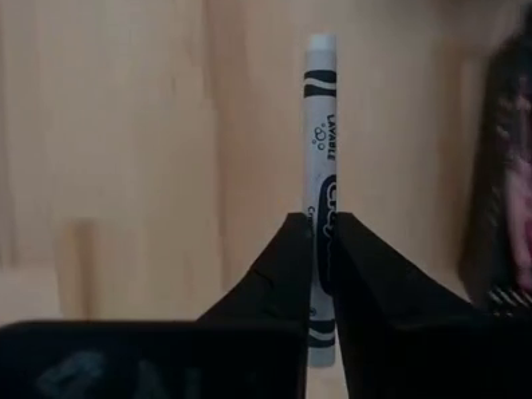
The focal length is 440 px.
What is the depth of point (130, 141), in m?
0.238
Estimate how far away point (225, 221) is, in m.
0.243
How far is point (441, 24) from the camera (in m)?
0.238
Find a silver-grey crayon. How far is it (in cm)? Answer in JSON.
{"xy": [320, 76], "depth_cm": 10.5}
